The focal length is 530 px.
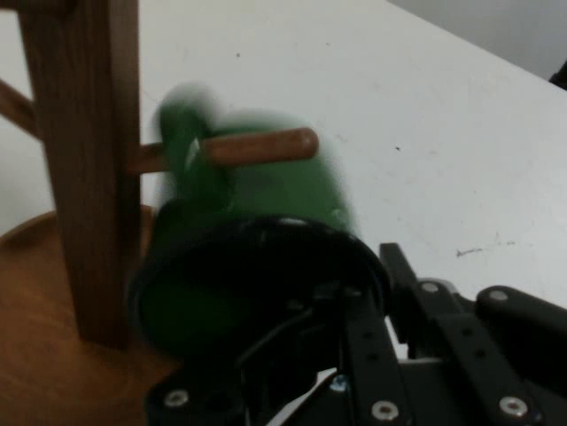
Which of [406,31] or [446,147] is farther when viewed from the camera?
[406,31]

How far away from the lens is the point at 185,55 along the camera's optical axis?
426mm

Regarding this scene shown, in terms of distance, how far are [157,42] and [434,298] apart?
355 millimetres

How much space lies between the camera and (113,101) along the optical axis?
5.58 inches

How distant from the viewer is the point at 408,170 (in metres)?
0.401

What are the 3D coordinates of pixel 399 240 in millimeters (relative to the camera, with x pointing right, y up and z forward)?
(76, -19, 356)

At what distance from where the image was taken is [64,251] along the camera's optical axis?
19.6 cm

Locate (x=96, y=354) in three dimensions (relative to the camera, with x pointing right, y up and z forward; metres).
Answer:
(-0.089, -0.067, 0.256)

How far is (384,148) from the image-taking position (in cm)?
40.9

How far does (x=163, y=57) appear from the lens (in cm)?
41.9

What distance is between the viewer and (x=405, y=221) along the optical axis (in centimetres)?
36.8

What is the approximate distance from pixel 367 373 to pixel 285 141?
69mm

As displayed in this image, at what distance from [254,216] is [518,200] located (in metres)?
0.318

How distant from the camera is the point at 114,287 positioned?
213mm

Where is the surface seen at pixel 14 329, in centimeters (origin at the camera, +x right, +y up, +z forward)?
(-12.7, -5.5, 25.5)

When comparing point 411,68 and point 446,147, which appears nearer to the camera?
point 446,147

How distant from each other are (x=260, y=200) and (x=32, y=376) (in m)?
0.156

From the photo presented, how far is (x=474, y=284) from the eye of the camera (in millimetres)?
348

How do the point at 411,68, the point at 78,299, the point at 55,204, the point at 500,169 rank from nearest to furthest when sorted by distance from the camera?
the point at 55,204, the point at 78,299, the point at 500,169, the point at 411,68

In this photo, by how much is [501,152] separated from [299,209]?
0.330 meters

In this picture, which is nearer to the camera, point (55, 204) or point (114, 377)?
point (55, 204)

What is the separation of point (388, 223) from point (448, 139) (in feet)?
0.373

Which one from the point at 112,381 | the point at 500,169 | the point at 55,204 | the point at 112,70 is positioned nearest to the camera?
the point at 112,70
